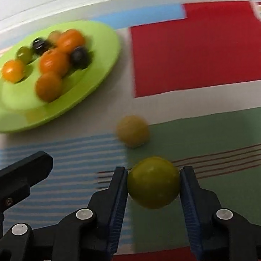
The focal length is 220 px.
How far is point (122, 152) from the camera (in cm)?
18.3
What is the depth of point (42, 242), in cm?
6.2
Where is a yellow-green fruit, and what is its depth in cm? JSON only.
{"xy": [153, 182], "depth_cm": 10.5}
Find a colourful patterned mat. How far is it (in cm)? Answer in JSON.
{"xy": [204, 54], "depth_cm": 25.8}
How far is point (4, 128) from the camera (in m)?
0.190
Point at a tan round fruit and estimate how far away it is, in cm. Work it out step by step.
Location: (132, 131)
Opposite edges: (117, 137), (148, 124)
Span in the image = sqrt((148 - 117)**2 + (137 - 124)**2) = 34 px
True span ~ 2.8 cm
Distance = focal length * true span / span in the image = 220 * 2.8 / 34 = 18.1 cm
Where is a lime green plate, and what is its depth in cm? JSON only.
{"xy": [100, 72], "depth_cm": 22.7}
